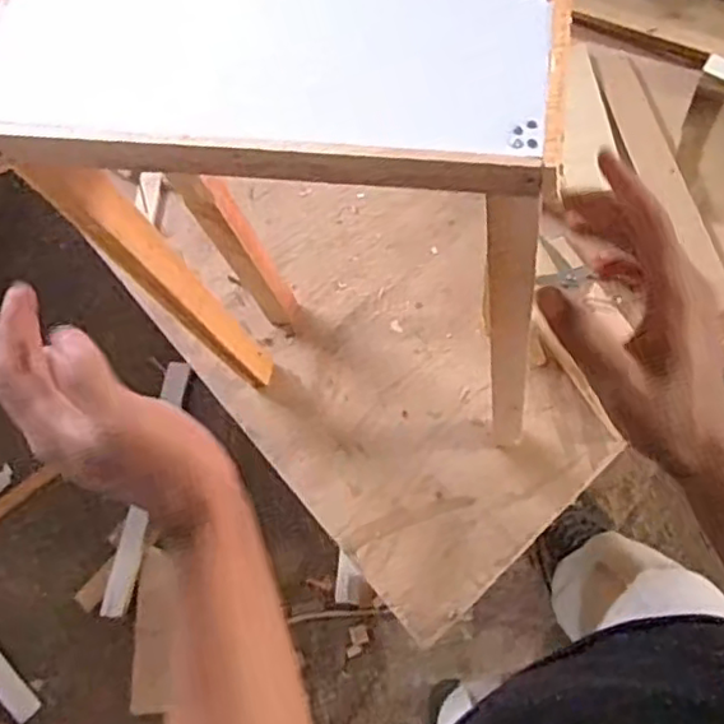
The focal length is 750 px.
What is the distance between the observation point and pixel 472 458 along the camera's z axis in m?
0.756

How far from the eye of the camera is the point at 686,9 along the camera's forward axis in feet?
3.027

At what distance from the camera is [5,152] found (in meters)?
0.390

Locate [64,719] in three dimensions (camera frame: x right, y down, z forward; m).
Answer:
(-0.508, 0.618, 1.501)

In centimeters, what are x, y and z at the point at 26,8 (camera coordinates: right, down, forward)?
(-17.4, -19.1, 40.3)

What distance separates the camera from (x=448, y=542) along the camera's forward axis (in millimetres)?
732

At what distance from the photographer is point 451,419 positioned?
775 millimetres

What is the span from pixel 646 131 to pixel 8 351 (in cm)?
71.4

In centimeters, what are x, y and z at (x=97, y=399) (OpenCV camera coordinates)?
(-12.4, 1.4, 38.9)

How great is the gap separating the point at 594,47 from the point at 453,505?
22.82 inches

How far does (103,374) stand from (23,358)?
5.9 cm

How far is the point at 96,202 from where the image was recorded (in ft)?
1.556

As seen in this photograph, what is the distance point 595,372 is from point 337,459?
1.425ft

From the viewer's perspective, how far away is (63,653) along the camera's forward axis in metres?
1.531

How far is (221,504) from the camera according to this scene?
16.56 inches

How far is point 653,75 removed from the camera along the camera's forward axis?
2.788 feet

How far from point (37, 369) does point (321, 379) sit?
0.407m
